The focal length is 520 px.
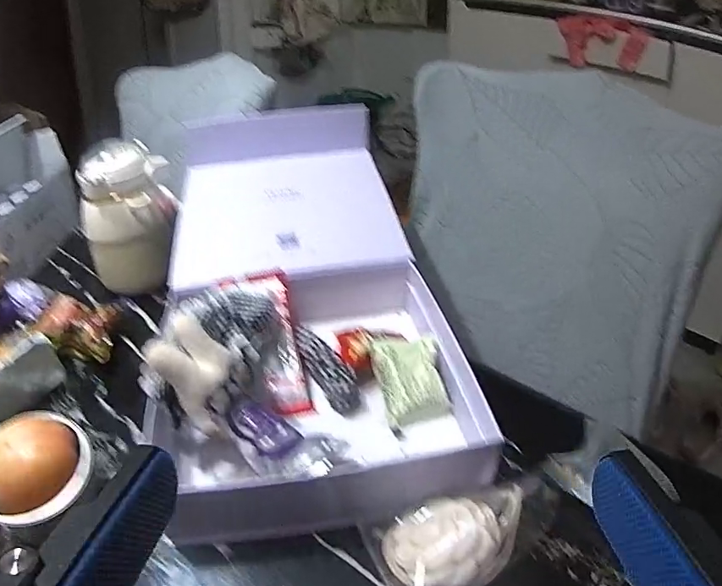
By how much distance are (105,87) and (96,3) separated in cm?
62.2

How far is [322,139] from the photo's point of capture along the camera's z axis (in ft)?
2.024

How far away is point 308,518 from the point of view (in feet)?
0.991

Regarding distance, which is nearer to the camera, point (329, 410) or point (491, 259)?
point (329, 410)

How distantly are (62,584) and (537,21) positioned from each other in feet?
5.614

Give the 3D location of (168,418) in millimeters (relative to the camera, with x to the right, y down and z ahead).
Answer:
(-137, 88, 343)

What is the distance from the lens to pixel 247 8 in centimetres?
181.3

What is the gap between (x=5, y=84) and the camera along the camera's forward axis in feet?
9.209

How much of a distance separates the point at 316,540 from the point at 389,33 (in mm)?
2313

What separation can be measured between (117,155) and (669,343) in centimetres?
65.3

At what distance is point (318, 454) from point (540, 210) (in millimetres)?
432

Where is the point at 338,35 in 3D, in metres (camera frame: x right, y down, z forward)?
(-0.113, -1.190, 2.197)

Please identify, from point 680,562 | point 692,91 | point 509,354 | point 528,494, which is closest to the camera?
point 680,562

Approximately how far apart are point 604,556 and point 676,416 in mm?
1218

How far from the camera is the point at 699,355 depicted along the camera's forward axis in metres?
1.459

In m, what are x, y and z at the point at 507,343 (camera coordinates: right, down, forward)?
(0.186, 0.065, 0.642)

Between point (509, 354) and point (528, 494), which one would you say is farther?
point (509, 354)

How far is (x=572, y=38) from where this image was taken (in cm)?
129.9

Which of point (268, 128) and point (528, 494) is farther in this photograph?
point (268, 128)

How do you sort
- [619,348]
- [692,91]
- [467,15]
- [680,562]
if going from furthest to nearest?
1. [467,15]
2. [692,91]
3. [619,348]
4. [680,562]

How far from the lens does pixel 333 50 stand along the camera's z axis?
2.203 m

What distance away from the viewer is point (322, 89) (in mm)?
2249

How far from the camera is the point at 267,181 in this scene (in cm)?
57.6
